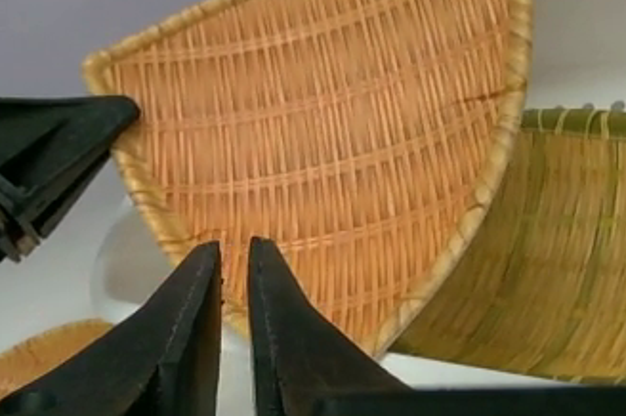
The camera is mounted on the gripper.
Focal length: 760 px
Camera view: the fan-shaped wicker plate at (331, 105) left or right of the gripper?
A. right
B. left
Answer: A.
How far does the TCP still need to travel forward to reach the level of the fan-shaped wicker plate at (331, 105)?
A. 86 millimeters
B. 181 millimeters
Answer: B.
